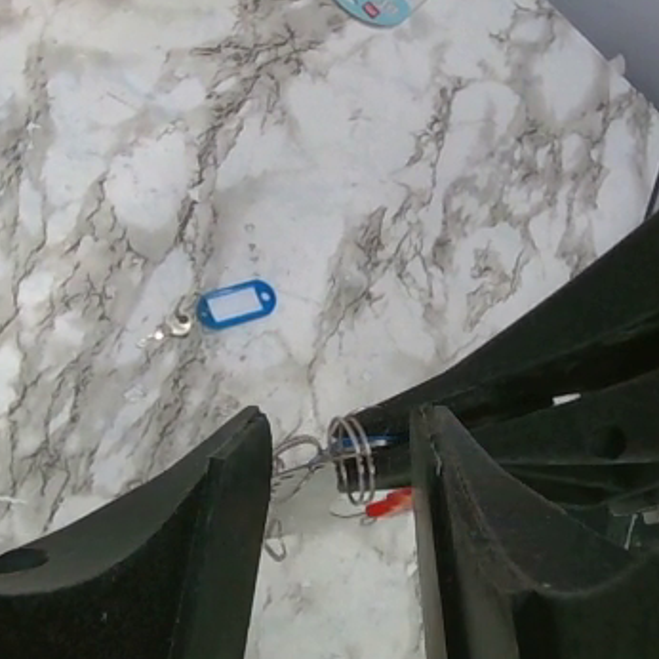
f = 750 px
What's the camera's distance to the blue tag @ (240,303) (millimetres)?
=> About 429 mm.
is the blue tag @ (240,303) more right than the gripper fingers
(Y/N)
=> N.
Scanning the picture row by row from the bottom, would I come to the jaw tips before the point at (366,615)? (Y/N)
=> N.
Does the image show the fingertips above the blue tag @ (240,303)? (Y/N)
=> N.
